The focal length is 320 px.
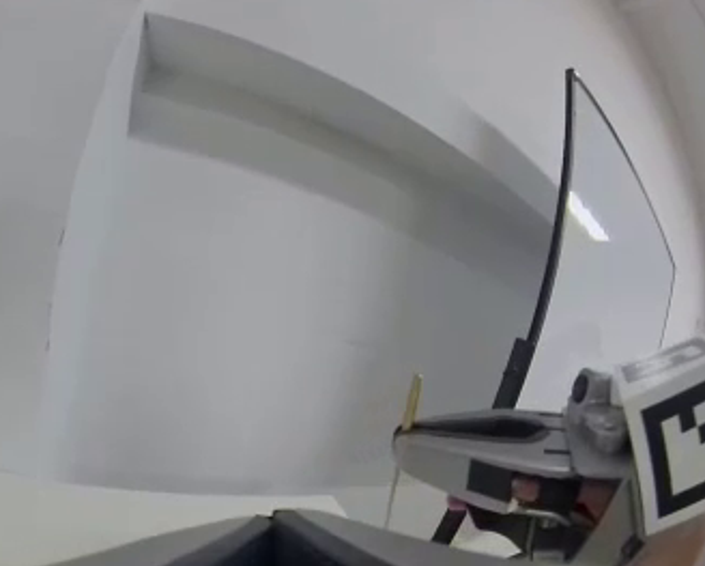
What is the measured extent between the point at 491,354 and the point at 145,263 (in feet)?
3.023

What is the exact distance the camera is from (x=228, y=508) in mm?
388

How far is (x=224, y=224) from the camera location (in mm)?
559

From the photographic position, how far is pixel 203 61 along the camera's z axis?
18.65 inches

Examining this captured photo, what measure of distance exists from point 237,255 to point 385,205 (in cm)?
33.9

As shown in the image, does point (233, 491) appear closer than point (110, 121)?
No

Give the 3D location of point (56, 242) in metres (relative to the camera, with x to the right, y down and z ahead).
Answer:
(-0.335, -0.068, 0.284)

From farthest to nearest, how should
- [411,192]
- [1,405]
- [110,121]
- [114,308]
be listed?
[411,192]
[114,308]
[110,121]
[1,405]

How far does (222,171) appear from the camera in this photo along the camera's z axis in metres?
0.554

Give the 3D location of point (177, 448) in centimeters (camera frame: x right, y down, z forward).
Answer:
(-33.5, 32.4, 51.6)

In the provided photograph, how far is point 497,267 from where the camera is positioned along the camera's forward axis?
932 mm

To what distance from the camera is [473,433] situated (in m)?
0.207

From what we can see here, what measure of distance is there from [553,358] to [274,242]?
1.123 meters

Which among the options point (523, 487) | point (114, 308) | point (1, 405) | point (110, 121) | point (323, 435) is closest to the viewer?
point (523, 487)

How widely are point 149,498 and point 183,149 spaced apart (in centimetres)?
58.5

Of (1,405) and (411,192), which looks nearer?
(1,405)

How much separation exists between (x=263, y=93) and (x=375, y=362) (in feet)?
1.956

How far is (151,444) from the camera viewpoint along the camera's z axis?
0.489 meters

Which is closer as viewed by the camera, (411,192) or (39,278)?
(39,278)

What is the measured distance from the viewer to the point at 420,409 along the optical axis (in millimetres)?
830

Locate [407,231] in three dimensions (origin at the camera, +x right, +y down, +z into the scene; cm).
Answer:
(12.3, -11.5, 76.5)

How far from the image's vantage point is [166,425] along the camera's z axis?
1.657 feet

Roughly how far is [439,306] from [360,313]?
0.753 feet
